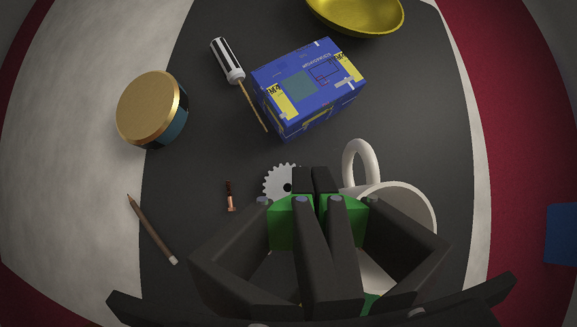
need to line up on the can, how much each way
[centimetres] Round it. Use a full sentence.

Before approaching the can, the arm must first move 15cm left and 4cm up.

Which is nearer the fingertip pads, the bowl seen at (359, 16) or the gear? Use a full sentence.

Of the gear and the bowl, the fingertips are closer to the gear.

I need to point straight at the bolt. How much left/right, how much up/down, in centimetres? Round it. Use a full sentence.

To line the gripper up with the bolt, it should move 7cm left and 4cm down.

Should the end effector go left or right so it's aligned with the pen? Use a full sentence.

The lateral correction needed for the pen is to the left.

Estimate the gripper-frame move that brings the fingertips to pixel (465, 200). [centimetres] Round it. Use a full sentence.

The gripper-frame move from the fingertips to pixel (465, 200) is 22cm right, 6cm down and 8cm forward.

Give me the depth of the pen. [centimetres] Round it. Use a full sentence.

In this image, the depth of the pen is roughly 20cm.

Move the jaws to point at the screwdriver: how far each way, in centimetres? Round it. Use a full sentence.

Centering the claw on the screwdriver means moving it 7cm left and 8cm up.

